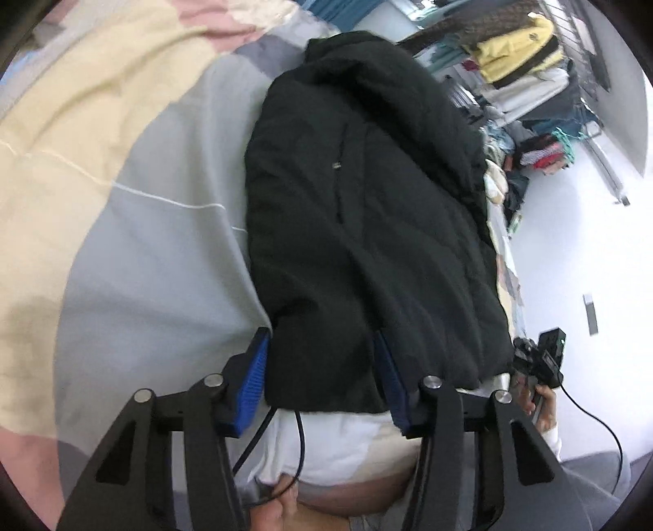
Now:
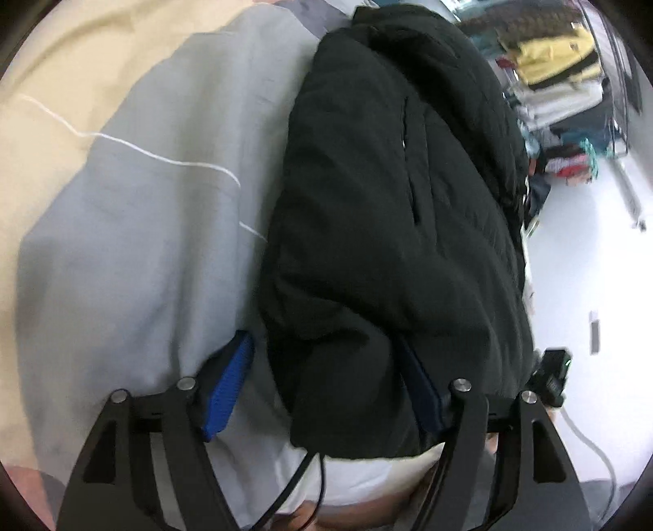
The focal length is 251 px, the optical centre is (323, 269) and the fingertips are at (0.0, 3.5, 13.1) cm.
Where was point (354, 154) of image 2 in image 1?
[289, 182]
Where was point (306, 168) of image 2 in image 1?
[254, 197]
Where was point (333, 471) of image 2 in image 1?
[311, 441]
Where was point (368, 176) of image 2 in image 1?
[298, 196]
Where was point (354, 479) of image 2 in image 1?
[332, 449]
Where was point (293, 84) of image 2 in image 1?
[251, 129]
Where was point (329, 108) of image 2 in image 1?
[270, 147]
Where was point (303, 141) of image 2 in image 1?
[252, 176]
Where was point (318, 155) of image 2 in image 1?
[262, 187]
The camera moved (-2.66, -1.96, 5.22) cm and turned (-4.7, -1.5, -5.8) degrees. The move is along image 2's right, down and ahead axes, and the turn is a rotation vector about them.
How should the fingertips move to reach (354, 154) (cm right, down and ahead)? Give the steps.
In image 1: (289, 182)
Lens distortion: too large to triangulate
Estimated depth: about 11.4 cm
Right of the camera: about 1.5 cm
Down from the camera: about -5.6 cm
From the fingertips = (right, down, depth) - fingertips = (1.5, -5.6, 11.4) - (0.0, 3.5, 13.1) = (1.5, -9.1, -1.7) cm
Would the fingertips close on that exact spot? no
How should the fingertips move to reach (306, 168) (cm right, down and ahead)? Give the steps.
In image 1: (254, 197)
Lens distortion: too large to triangulate
Estimated depth: about 11.2 cm
Right of the camera: about -0.8 cm
Down from the camera: about -4.8 cm
From the fingertips = (right, down, depth) - fingertips = (-0.8, -4.8, 11.2) - (0.0, 3.5, 13.1) = (-0.8, -8.3, -1.9) cm
Would the fingertips close on that exact spot? no
